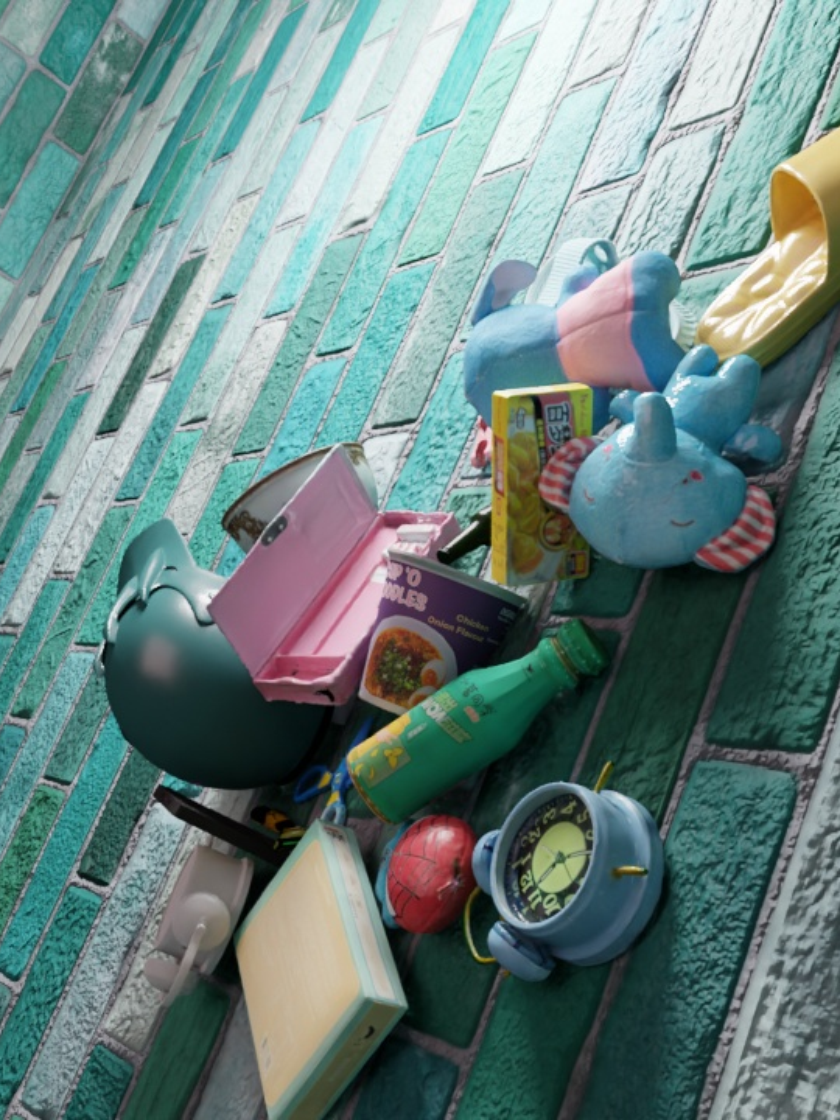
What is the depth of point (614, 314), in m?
1.216
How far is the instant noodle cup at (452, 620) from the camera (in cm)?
115.2
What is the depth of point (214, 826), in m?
1.223
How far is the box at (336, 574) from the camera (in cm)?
123.0
